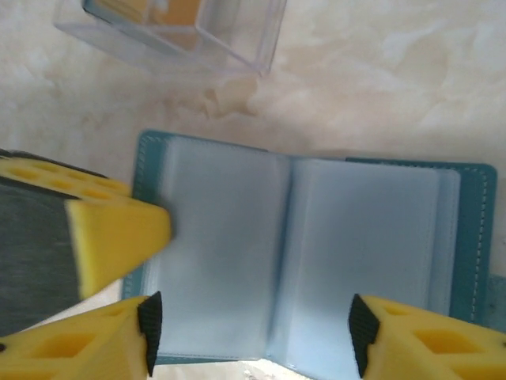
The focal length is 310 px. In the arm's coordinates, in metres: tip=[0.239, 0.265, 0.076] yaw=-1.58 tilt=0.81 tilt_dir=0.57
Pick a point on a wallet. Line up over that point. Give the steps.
Wallet: at (281, 235)
Where the gripper would land: (316, 292)
Error right in the image ≈ -0.014 m
Error up in the image ≈ 0.026 m
Image right, in the arm's axes = (cos(yaw), sin(yaw)) = (cos(-1.58), sin(-1.58)) = (-0.009, -1.000)
Image up, in the arm's axes = (-sin(yaw), cos(yaw)) = (1.000, -0.009)
Move = error right · image right + error up · image up = -0.014 · (-0.009, -1.000) + 0.026 · (1.000, -0.009) = (0.026, 0.014) m
Goal = tip + move = (0.239, 0.265) + (0.026, 0.014) = (0.265, 0.279) m
Length of the move = √(0.026² + 0.014²) = 0.030 m
Lined up to begin with (within 0.02 m)? 0.030 ≥ 0.02, so no
